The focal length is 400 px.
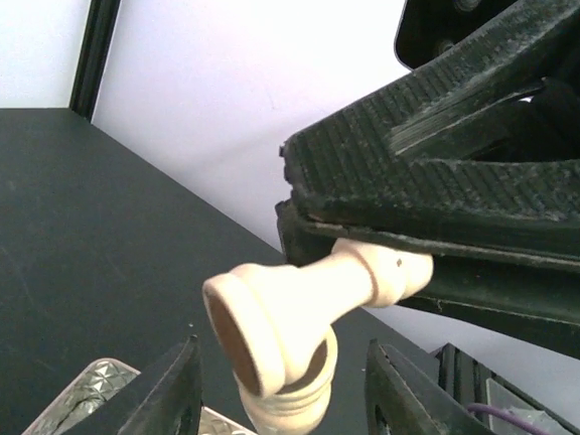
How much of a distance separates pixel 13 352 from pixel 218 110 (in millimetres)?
440

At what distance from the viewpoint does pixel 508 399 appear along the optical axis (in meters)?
0.513

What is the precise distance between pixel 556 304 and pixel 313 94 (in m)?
0.527

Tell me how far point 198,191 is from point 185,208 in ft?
0.364

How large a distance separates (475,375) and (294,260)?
22.35 inches

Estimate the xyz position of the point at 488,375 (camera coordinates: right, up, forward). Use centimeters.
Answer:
(27.6, -21.9, 54.2)

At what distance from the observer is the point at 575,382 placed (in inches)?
20.61

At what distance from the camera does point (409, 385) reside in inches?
2.72

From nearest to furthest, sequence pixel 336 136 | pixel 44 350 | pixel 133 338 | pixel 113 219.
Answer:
pixel 336 136 → pixel 44 350 → pixel 133 338 → pixel 113 219

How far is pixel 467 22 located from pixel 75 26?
0.679m

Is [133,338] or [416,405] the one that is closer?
[416,405]

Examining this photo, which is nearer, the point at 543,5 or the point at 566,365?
the point at 543,5

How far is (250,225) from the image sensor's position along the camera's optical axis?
2.106 ft

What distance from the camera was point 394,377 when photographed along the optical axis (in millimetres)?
73

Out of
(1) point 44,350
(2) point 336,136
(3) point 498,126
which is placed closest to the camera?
(2) point 336,136

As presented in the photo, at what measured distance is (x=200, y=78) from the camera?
24.22 inches

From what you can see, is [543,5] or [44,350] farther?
[44,350]

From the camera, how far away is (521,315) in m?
0.067

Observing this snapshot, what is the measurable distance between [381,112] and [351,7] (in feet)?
1.713

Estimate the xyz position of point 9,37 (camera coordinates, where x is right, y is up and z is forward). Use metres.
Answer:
(-0.392, 0.251, 0.547)

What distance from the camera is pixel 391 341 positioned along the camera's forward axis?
20.15 inches

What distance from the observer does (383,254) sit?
0.056m

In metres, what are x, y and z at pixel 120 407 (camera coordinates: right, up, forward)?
(-0.027, -0.030, 0.060)
